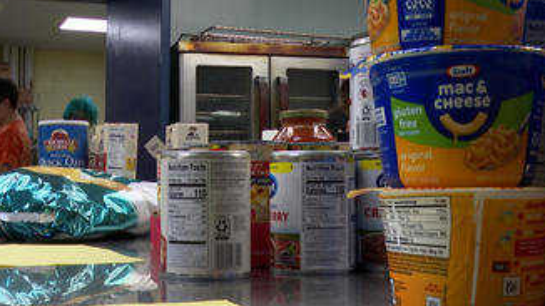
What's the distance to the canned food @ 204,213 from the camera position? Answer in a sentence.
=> In this image, the depth of the canned food @ 204,213 is roughly 77.7 cm.
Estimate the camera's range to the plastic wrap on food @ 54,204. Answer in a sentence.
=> In this image, the depth of the plastic wrap on food @ 54,204 is roughly 112.1 cm.
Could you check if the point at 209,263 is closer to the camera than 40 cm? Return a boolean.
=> False
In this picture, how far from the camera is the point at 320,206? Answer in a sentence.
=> The camera's distance to the point at 320,206 comes out to 80.7 cm.
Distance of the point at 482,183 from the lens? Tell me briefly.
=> The point at 482,183 is at a depth of 58.8 cm.
